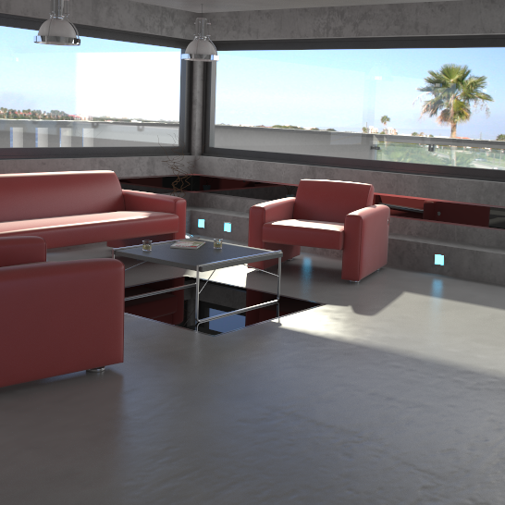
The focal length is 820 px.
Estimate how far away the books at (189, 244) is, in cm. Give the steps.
Edges: (172, 243), (203, 244)
Actual span ≈ 27.0 cm
Span in pixels = √((203 - 172)² + (244 - 243)²) = 31 px
Depth = focal length × actual span / span in pixels = 820 × 27.0 / 31 = 714.2 cm
